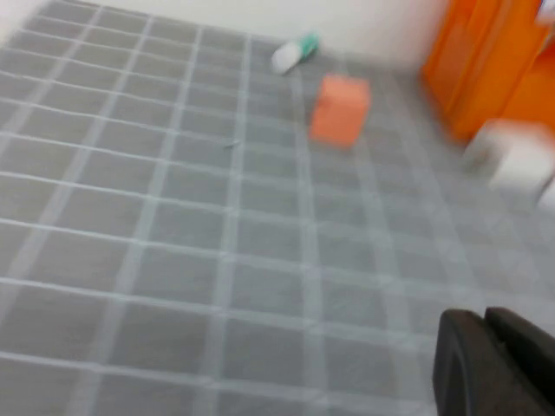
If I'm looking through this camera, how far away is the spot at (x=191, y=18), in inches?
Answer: 22.6 inches from the camera.
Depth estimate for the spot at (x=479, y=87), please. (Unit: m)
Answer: Estimated at 0.449 meters.
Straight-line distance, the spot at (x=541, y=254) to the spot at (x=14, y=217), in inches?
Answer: roughly 14.6 inches
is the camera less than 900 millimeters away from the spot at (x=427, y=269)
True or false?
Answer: true
